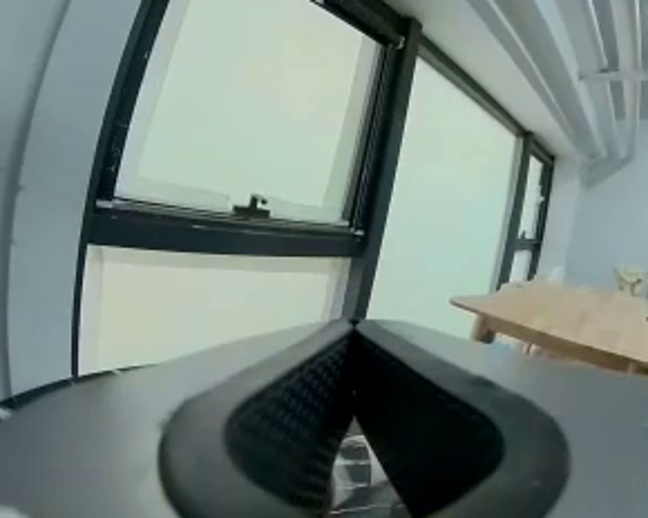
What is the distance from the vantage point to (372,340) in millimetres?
105

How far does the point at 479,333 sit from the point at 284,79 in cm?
114.7

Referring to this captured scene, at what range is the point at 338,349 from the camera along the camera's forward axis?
0.108 meters

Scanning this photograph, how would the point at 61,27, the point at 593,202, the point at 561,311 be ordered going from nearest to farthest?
the point at 61,27, the point at 561,311, the point at 593,202

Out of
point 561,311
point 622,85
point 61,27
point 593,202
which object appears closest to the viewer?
point 61,27

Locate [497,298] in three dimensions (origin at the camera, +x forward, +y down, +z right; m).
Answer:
(1.419, 0.202, 0.756)

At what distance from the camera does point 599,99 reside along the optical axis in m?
1.740

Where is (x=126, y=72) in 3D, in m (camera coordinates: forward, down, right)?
(0.582, -0.365, -0.429)

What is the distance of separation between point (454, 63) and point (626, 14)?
32.51 inches

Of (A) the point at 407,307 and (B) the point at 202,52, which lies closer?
(B) the point at 202,52

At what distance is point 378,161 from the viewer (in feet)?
3.846

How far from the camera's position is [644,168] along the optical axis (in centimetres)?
266.5

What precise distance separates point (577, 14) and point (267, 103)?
1.369 meters

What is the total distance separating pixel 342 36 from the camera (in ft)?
3.185

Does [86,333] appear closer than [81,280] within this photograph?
No

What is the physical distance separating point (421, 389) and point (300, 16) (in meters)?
1.089

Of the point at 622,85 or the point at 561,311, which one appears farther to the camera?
the point at 622,85

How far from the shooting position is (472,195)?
1.861 m

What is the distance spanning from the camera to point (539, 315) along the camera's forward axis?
119.8 centimetres

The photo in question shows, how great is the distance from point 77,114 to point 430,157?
140.8 cm

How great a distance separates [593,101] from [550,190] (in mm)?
1246

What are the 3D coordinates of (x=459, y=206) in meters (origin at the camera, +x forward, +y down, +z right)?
(1.777, -0.270, 0.753)

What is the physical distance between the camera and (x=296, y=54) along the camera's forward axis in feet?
2.937
